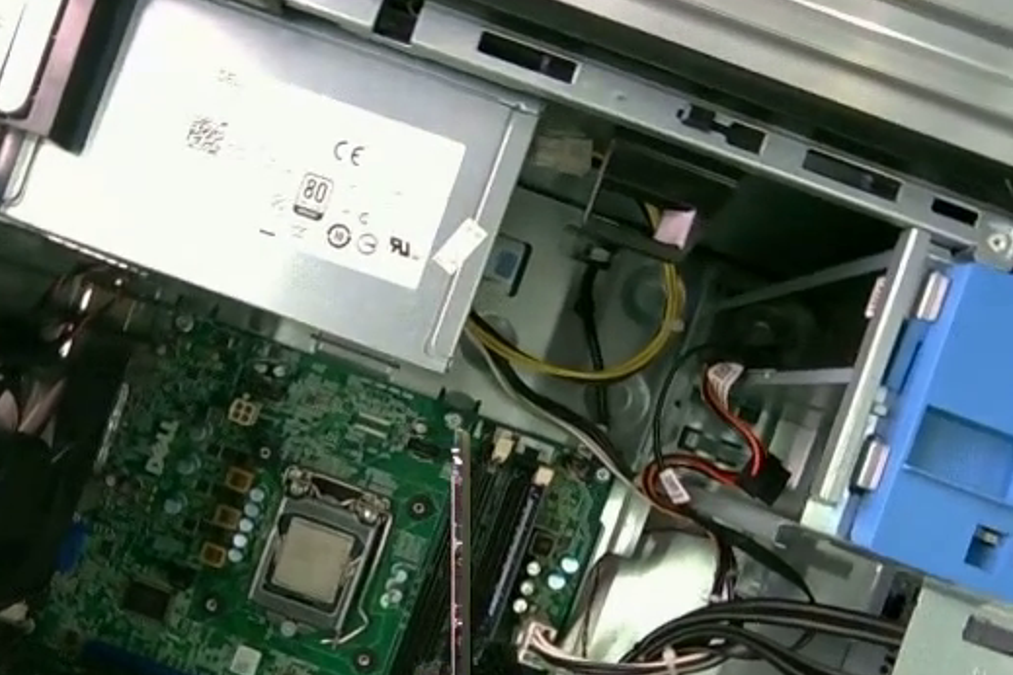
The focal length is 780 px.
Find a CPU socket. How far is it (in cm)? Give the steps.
Pixel: (330, 525)
Endpoints: (297, 621), (343, 484)
Size in the image = √((343 − 297)² + (621 − 484)²) = 145 px
Actual size ≈ 6.6 cm
Distance from the camera = focal length × actual size / size in the image = 780 × 6.6 / 145 = 35.5 cm
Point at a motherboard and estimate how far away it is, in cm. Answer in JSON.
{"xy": [244, 603], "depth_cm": 35.7}
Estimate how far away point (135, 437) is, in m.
0.358
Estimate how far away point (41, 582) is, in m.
0.298
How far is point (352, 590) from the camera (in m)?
0.352
